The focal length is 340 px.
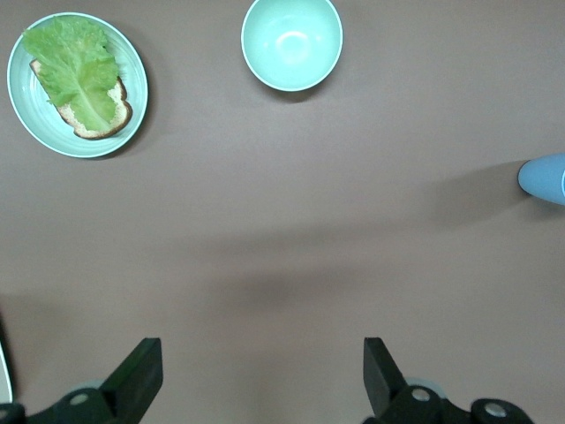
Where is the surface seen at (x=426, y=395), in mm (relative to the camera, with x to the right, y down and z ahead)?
(43, 54, 102)

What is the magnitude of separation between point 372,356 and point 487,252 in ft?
1.69

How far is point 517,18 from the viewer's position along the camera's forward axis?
19.53 inches

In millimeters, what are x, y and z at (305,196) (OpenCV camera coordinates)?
(31, -30, 538)

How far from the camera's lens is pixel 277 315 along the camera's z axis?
571mm

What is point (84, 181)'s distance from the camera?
1.755 feet

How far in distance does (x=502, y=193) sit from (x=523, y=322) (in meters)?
0.23

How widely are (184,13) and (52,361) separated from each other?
61.0 centimetres

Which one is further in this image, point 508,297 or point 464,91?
point 508,297

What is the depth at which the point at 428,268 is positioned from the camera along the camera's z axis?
0.56 metres

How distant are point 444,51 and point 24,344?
0.83 meters

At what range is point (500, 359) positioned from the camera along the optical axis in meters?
0.58

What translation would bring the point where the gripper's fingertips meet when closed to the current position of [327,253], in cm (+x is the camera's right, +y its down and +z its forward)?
(7.9, -0.2, 38.9)

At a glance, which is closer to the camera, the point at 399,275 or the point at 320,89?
the point at 320,89

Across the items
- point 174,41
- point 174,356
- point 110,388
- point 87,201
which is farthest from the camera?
point 174,356

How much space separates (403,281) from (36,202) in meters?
0.60

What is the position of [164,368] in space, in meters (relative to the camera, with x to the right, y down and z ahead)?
(-0.208, 0.264, 0.587)

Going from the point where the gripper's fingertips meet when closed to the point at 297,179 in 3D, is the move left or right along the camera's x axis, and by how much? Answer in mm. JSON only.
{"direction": "right", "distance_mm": 30}

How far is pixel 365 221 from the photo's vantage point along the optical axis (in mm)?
545

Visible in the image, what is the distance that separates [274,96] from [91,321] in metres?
0.48

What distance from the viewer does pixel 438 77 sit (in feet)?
1.67

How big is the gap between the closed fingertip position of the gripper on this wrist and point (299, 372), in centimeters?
47.3

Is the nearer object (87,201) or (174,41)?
(174,41)

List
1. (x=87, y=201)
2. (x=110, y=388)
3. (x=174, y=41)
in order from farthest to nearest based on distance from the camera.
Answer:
(x=87, y=201) > (x=174, y=41) > (x=110, y=388)

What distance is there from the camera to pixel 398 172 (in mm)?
532

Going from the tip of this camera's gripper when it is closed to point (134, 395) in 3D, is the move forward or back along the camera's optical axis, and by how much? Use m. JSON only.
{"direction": "back", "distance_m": 0.041}

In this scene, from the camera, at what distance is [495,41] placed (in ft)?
1.64
